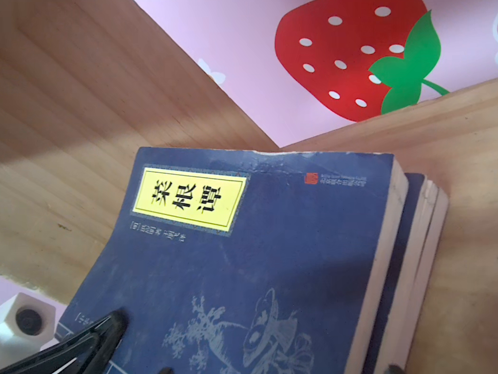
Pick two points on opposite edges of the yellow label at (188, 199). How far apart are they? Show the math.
True span ≈ 2.9 cm
Endpoints: (184, 223), (194, 172)
Apparent span = sqrt((194 - 184)^2 + (223 - 172)^2) = 52 px
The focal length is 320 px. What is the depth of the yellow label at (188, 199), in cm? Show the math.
Distance from the camera = focal length * true span / apparent span = 320 * 2.9 / 52 = 17.8 cm
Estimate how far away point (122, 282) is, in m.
0.191
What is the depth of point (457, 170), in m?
0.161
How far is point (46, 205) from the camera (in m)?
0.213
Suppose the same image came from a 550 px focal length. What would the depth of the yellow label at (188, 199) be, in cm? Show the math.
Distance from the camera = focal length * true span / apparent span = 550 * 2.9 / 52 = 30.7 cm
